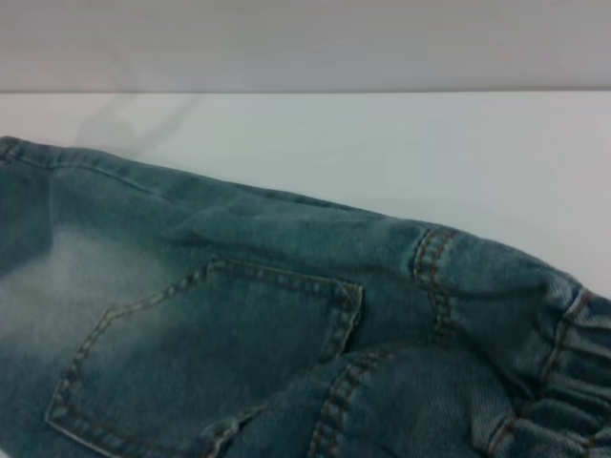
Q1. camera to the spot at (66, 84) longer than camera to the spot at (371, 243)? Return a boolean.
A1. True

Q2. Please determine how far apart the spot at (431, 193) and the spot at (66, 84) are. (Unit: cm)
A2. It's about 36.4 centimeters.

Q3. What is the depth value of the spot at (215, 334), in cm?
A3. Roughly 29.5 centimeters from the viewpoint.

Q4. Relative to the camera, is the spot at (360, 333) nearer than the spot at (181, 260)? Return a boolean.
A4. True

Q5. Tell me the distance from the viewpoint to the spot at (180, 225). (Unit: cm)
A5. Close to 35.0 centimeters.

